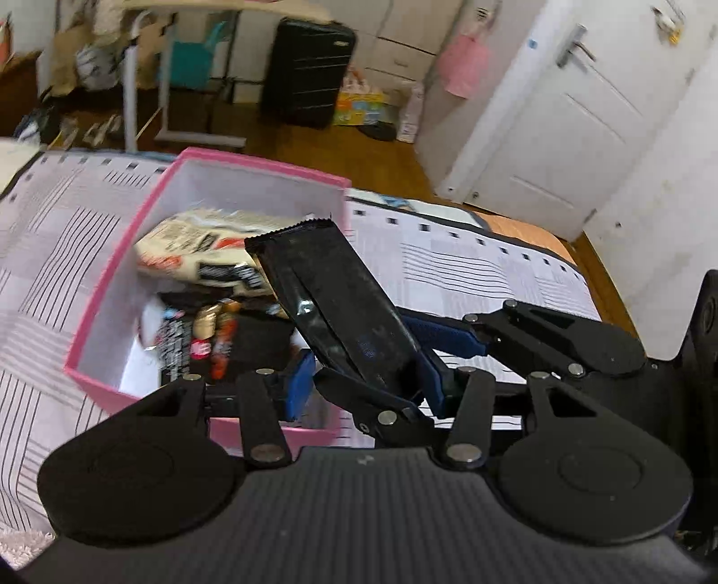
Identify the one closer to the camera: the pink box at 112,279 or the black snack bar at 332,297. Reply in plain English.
That would be the black snack bar.
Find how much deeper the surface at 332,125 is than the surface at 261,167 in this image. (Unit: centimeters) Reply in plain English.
Just about 121.2 cm.
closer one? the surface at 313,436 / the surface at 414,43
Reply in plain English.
It's the surface at 313,436.
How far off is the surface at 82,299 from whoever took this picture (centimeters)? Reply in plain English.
About 27.2 cm from the camera.
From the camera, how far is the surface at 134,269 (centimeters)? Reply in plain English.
The camera is 26.0 cm from the surface at 134,269.
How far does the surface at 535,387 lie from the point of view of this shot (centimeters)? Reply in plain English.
Somewhere near 8.4 cm.
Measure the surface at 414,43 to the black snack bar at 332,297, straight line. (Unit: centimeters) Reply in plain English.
About 173.6 cm, straight-line.
